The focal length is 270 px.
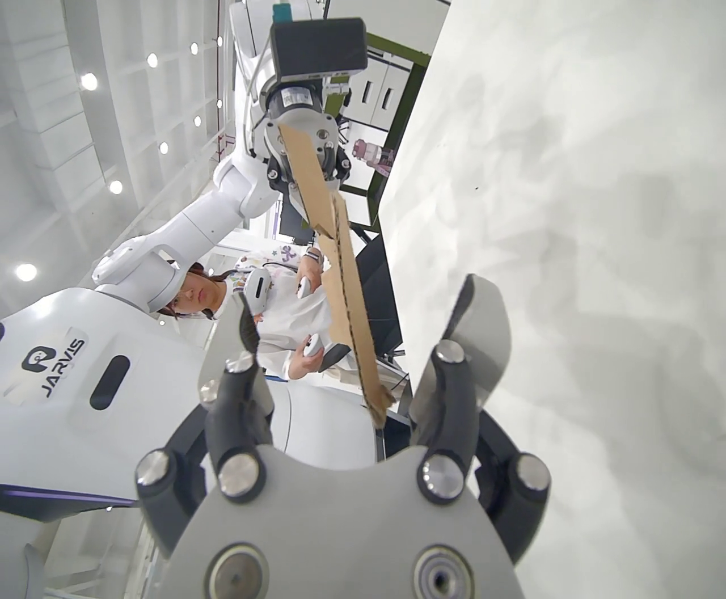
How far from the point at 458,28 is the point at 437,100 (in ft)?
0.34

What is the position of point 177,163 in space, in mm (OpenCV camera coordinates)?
(-3801, -2562, 5557)

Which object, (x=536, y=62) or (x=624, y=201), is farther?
(x=536, y=62)

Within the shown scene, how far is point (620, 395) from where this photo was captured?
14.3 centimetres

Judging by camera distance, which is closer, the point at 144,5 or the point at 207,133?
the point at 144,5

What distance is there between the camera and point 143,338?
1.219 feet

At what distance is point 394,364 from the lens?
0.98 m

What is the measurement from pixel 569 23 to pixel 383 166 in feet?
3.14

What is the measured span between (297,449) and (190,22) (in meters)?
7.30

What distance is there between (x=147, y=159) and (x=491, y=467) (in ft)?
21.43

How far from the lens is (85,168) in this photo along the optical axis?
3.74 meters

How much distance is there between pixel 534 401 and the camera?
20.1 centimetres

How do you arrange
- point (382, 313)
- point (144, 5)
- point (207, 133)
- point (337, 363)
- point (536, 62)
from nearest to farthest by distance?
point (536, 62)
point (382, 313)
point (337, 363)
point (144, 5)
point (207, 133)

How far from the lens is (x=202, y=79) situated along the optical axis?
213.44 inches

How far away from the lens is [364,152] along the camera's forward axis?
1095mm

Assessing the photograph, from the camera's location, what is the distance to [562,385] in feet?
0.59

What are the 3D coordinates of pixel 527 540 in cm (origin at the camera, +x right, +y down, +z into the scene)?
(3.8, 5.7, 5.4)

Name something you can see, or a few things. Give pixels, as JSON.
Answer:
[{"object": "carton", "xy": [341, 271]}]
